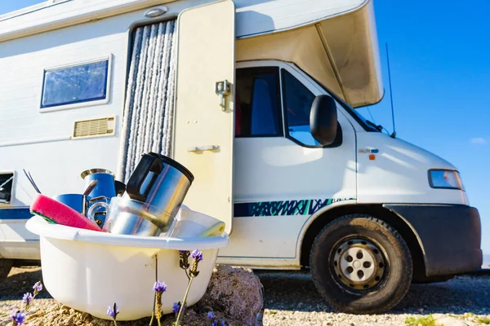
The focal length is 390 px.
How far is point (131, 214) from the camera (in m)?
1.620
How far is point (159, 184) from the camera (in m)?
1.682
